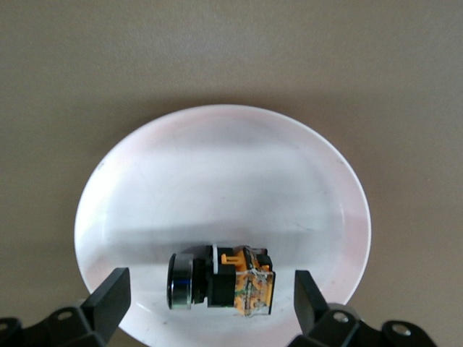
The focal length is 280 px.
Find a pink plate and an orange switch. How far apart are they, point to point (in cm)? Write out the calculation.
Pink plate: at (218, 165), depth ≈ 17.6 cm
Orange switch: at (221, 288), depth ≈ 16.9 cm
Gap across the image ≈ 7.4 cm
Depth gap = 17.6 - 16.9 = 0.7 cm
Straight-line distance = √(gap across the image² + depth gap²) = √(7.4² + 0.7²) = 7.4 cm
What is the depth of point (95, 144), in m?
0.170
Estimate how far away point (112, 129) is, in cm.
16.8
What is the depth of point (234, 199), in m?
0.184
